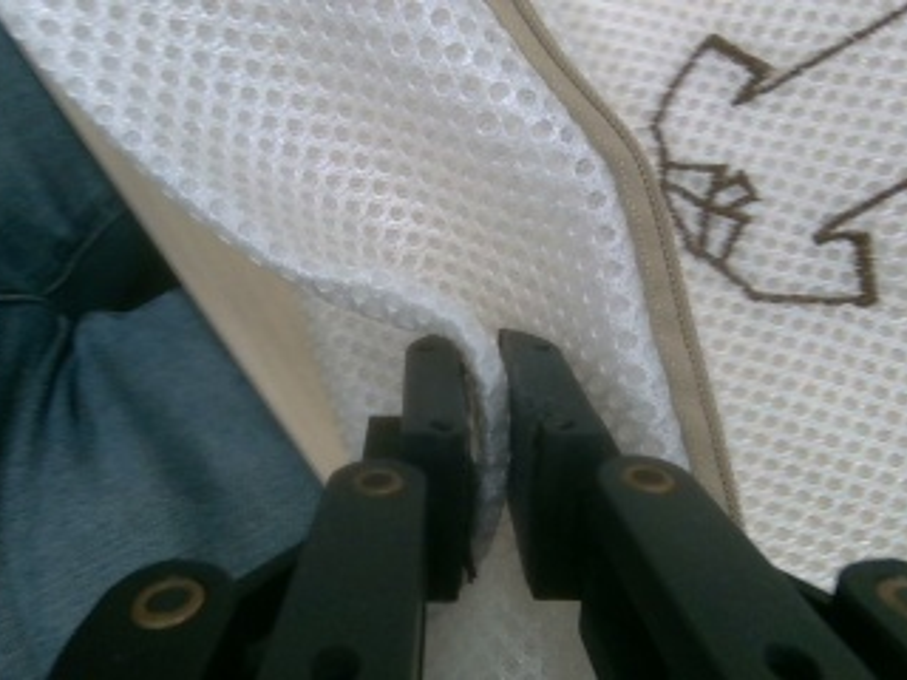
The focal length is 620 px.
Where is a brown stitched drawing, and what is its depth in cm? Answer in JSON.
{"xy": [755, 228], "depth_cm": 12.8}
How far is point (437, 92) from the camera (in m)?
0.099
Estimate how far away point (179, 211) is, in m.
0.141
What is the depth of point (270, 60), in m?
0.116
